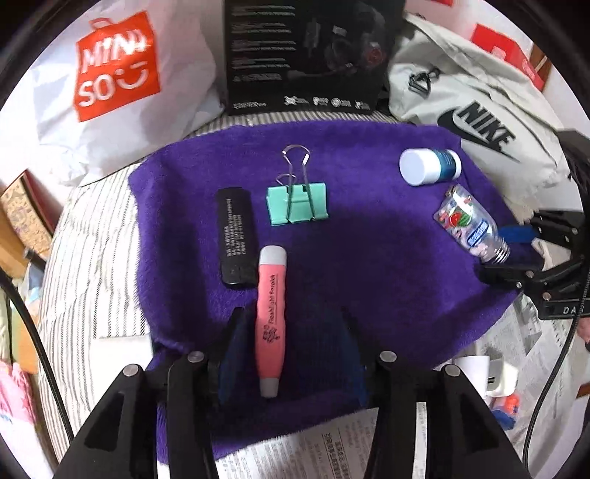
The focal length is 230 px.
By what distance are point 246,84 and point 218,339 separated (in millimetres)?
269

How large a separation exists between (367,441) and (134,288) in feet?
0.623

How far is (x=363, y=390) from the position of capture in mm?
67

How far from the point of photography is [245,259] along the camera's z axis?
13.6 centimetres

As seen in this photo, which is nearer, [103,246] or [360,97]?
[103,246]

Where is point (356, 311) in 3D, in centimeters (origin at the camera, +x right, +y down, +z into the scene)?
(4.0, 3.5, 13.5)

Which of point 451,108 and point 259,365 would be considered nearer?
point 259,365

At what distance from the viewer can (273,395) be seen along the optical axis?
101 mm

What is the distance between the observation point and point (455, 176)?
0.632 ft

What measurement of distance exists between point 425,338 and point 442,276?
0.055m

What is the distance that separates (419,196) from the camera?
0.191 meters

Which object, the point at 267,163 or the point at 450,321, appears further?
the point at 267,163

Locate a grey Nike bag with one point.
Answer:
[475, 106]

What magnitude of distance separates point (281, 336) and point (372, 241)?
0.097 m

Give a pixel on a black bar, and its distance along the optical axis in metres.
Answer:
(236,235), 0.142 metres

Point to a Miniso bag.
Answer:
(114, 84)

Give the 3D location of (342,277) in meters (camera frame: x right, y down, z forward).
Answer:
(0.033, 0.014, 0.146)

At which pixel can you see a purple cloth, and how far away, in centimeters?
[368, 258], 15.4 centimeters

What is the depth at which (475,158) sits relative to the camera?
0.757ft

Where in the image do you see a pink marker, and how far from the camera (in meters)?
(271, 317), 0.119 meters

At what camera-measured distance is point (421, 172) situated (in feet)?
0.582

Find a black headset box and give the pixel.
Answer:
(306, 54)

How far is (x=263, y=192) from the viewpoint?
6.82 inches
